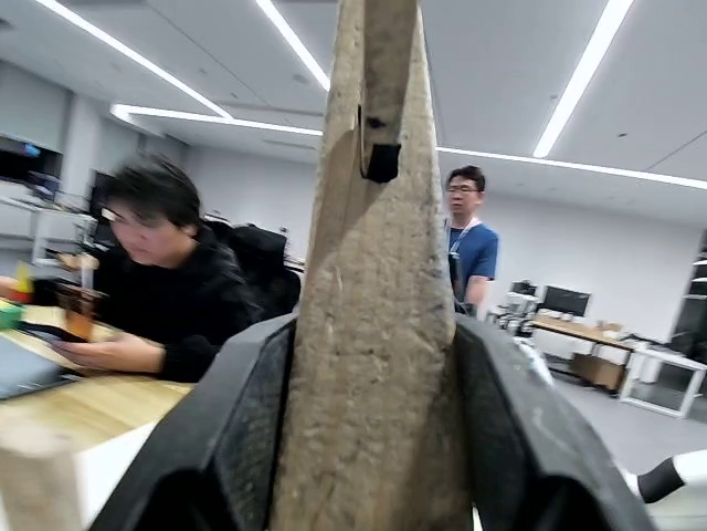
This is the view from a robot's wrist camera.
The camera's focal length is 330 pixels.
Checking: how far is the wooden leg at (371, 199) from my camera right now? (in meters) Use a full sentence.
The depth at the wooden leg at (371, 199) is 0.096 m.
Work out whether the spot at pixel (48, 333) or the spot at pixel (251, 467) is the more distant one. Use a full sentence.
Between the spot at pixel (48, 333) and the spot at pixel (251, 467), the greater distance from the camera belongs to the spot at pixel (48, 333).
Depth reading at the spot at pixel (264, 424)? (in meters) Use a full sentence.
In this image, the depth of the spot at pixel (264, 424) is roughly 0.071 m.
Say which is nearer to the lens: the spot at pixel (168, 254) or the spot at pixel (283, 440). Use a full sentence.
In the depth comparison of the spot at pixel (168, 254) and the spot at pixel (283, 440), the closer one is the spot at pixel (283, 440).
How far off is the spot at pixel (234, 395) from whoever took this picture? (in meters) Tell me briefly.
The depth of the spot at pixel (234, 395) is 0.062 m.
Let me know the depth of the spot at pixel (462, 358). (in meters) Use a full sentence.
Measured from the camera, the spot at pixel (462, 358) is 0.081 m away.
